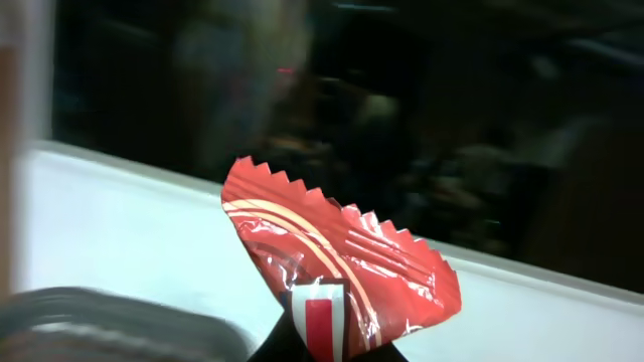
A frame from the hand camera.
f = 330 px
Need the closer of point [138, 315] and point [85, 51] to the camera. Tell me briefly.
Depth-wise, of point [138, 315] and point [85, 51], the nearer is point [138, 315].
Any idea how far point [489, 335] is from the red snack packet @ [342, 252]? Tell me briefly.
A straight line from point [489, 335] to the red snack packet @ [342, 252] would be 724 millimetres long.
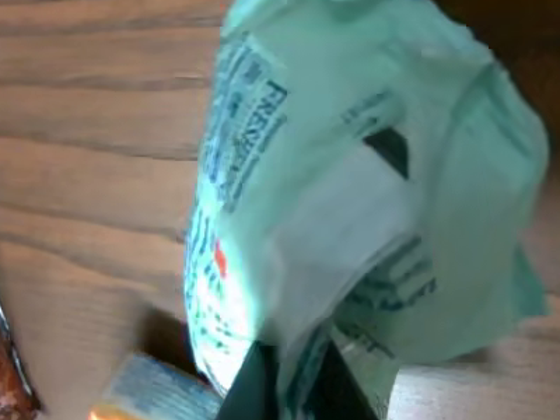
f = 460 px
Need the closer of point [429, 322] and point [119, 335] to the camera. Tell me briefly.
Depth-wise, of point [429, 322] and point [119, 335], the nearer is point [429, 322].
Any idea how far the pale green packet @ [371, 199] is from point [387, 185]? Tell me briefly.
A straight line from the pale green packet @ [371, 199] to point [387, 185] would be 3 millimetres long.
